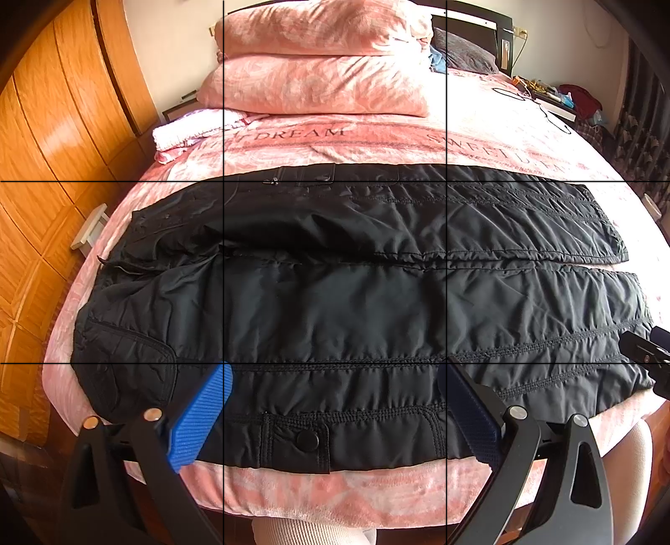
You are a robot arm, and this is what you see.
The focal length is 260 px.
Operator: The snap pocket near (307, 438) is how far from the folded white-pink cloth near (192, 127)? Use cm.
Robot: 75.5
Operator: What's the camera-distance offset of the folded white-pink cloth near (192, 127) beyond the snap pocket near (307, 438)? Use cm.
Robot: 35.2
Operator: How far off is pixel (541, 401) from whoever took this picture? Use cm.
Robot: 16.7
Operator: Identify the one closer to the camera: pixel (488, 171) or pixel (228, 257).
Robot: pixel (228, 257)
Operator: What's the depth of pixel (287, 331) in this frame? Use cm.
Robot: 23.2
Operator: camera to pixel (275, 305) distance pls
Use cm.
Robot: 24.8
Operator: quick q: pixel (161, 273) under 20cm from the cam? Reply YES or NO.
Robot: NO
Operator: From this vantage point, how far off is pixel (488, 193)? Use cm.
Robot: 31.2
